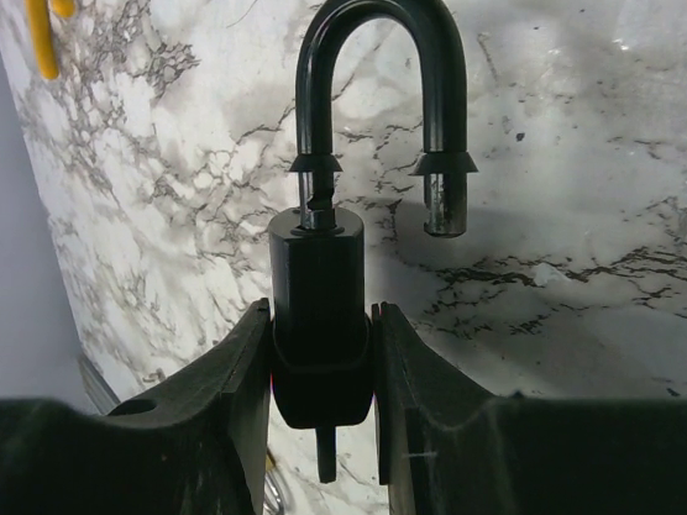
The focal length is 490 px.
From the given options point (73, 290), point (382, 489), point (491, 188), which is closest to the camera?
point (491, 188)

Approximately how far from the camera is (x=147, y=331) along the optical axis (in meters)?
0.432

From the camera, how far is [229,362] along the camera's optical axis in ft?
0.320

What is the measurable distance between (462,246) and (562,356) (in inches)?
1.57

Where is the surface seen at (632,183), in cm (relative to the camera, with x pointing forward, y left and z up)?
(10.1, -6.2, 1.6)

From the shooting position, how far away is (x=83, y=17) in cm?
33.9

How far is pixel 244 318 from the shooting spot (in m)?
0.130

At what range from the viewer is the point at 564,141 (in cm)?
11.0

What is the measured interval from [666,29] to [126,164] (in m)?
0.344

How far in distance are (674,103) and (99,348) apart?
0.687 m

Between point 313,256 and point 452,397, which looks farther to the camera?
point 313,256

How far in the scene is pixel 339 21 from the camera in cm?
10.1

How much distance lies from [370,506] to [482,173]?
16.7 cm

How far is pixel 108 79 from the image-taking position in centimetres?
33.4

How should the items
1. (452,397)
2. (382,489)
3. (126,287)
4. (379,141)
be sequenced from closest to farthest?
(452,397) < (379,141) < (382,489) < (126,287)

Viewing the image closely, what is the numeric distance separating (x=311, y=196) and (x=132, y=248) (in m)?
0.328

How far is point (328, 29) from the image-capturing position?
0.336 feet

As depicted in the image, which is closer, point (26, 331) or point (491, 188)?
point (491, 188)

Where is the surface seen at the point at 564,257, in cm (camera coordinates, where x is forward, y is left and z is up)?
(11.8, -5.4, 0.0)

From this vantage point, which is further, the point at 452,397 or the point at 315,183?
the point at 315,183

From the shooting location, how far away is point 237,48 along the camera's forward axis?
0.202 meters

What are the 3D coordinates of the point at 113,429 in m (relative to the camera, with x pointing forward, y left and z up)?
(0.043, 0.020, -0.015)

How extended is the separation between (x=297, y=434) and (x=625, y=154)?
0.210 m
